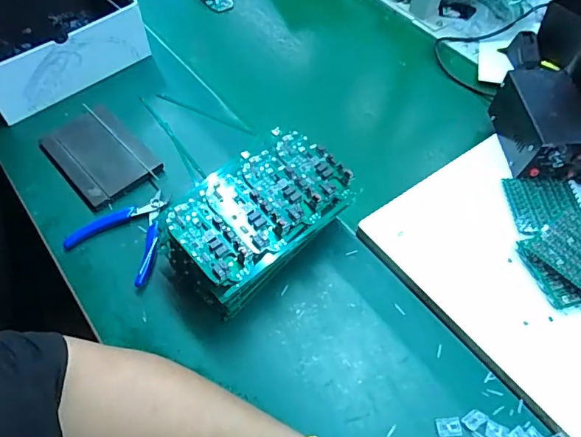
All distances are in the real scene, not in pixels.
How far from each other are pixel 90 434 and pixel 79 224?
256mm

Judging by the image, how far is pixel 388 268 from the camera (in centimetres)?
52.1

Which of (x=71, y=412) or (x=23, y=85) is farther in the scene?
(x=23, y=85)

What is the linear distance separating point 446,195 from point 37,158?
0.528 m

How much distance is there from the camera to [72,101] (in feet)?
2.134

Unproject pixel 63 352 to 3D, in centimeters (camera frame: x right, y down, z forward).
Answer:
(-18.9, 11.1, 38.0)

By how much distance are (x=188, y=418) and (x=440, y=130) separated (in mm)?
797

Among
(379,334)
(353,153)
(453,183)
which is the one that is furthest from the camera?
(353,153)

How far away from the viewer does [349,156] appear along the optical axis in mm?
1121

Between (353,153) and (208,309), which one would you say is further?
(353,153)

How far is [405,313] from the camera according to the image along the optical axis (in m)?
0.494

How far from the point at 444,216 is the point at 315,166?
0.568 ft

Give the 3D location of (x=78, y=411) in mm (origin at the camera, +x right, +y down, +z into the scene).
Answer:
(-168, 153, 363)

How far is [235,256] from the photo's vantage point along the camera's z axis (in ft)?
1.429

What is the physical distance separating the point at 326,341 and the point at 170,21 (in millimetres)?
668

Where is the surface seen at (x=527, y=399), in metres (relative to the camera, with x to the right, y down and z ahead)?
(0.230, 0.176, 0.445)

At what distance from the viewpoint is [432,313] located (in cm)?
49.7

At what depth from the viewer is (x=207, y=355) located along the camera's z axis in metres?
0.465

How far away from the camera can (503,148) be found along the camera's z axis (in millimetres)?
638

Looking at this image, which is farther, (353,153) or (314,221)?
(353,153)

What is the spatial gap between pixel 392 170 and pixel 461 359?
2.221ft

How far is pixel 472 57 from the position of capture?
786 mm

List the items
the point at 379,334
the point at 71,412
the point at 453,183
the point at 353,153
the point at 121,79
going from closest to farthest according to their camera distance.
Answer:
the point at 71,412 < the point at 379,334 < the point at 453,183 < the point at 121,79 < the point at 353,153
